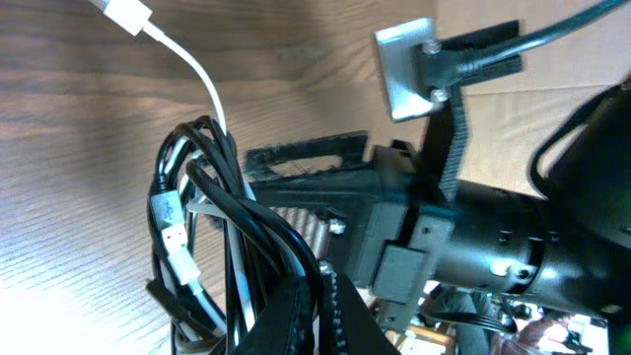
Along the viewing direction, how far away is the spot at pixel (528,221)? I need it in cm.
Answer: 14.6 cm
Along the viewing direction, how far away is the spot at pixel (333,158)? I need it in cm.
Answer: 19.6 cm
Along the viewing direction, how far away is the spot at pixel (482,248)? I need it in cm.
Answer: 14.3 cm
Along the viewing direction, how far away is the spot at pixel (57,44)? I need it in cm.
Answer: 19.4 cm
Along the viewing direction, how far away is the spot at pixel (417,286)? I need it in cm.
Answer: 12.9 cm
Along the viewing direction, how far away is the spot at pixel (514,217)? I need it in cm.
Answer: 14.6 cm
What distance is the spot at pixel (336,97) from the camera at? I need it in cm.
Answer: 43.7 cm
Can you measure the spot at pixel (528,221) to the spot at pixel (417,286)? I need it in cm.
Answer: 6.4 cm
